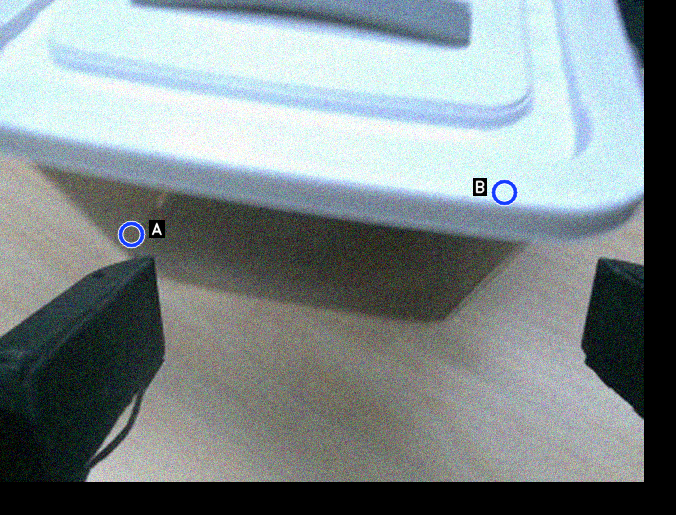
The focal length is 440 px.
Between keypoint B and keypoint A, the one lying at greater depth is keypoint A.
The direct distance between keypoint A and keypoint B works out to 221mm.
